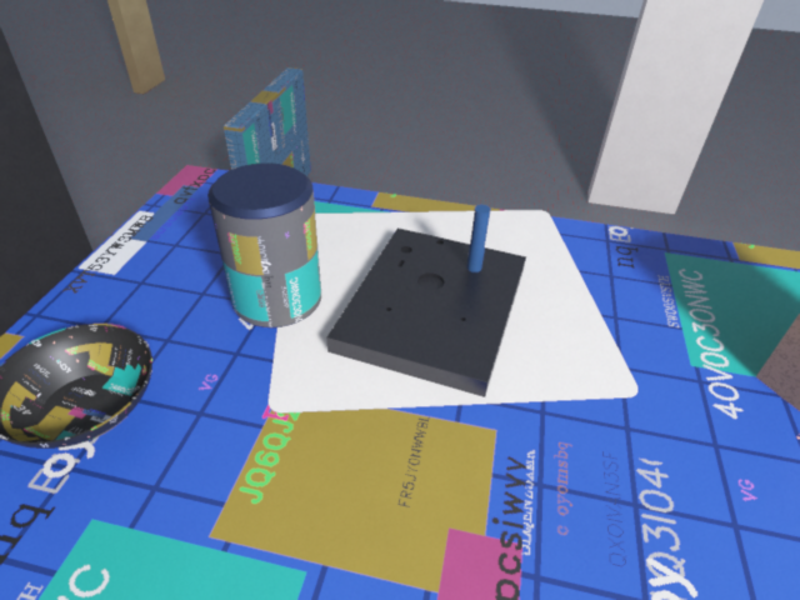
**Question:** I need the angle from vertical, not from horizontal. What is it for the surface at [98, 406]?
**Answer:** about 90 deg

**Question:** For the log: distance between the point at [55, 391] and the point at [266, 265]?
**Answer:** about 6.7 in

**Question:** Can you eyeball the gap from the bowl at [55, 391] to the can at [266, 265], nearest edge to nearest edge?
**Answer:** about 2.9 in

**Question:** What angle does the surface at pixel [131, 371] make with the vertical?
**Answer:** about 44 deg

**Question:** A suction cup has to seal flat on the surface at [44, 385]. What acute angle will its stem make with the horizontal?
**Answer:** about 45 deg

